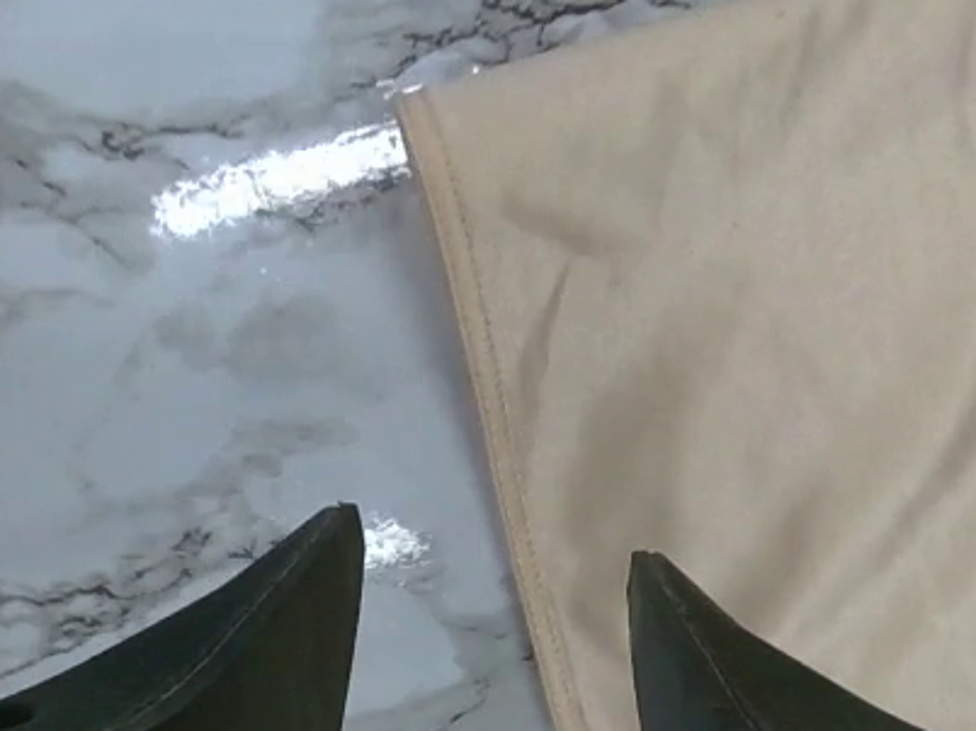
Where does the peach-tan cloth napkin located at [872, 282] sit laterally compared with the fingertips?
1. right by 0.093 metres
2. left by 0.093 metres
1. right by 0.093 metres
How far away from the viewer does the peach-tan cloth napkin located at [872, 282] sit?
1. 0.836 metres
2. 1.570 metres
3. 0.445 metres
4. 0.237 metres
4. 0.237 metres
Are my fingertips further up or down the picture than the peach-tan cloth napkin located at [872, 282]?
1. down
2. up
1. down
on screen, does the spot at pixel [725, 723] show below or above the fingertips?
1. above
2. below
2. below
